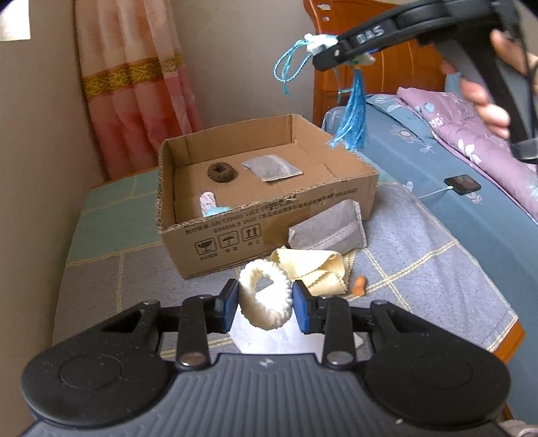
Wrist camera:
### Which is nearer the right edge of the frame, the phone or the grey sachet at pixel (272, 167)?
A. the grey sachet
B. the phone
B

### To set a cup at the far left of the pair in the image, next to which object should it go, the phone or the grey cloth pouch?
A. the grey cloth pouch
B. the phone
A

